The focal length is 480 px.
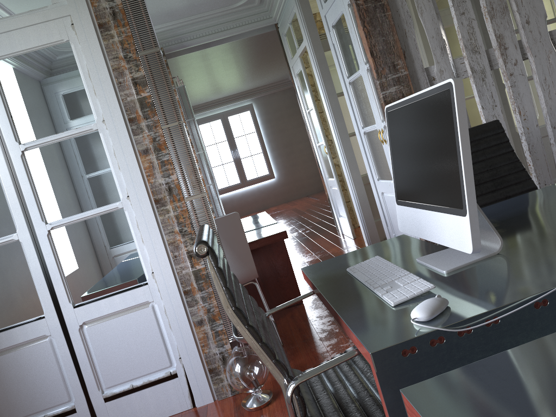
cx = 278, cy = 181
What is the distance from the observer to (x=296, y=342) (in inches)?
120

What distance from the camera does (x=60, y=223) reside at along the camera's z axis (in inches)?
98.7

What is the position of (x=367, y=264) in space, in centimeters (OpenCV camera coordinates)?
(29, 27, 156)

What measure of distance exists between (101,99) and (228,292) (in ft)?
5.69

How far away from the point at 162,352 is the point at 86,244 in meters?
0.71

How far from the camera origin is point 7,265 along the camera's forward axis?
2.49m

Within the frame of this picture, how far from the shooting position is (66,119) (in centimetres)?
252

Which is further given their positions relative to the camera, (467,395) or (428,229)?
(428,229)

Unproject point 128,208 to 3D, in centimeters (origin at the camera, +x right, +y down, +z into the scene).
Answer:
(-79, 14, 254)

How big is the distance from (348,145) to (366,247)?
314 cm

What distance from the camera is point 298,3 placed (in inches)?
189

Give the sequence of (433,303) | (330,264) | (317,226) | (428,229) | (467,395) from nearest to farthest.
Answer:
1. (467,395)
2. (433,303)
3. (428,229)
4. (330,264)
5. (317,226)

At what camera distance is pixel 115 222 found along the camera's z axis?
255 centimetres

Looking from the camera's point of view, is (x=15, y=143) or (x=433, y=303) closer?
(x=433, y=303)

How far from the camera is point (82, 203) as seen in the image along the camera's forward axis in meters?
2.53

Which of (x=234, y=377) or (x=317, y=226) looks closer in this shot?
(x=234, y=377)

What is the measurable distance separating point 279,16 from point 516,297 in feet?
17.4

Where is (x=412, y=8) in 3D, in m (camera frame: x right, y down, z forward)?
(1.41, -1.81, 5.03)

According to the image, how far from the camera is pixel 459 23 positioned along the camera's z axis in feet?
8.73

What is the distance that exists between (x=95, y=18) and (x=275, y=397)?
7.10 feet

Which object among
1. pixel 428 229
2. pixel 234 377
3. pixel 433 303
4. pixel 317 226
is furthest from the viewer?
pixel 317 226

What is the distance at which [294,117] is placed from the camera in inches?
488

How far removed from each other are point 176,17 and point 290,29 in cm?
129
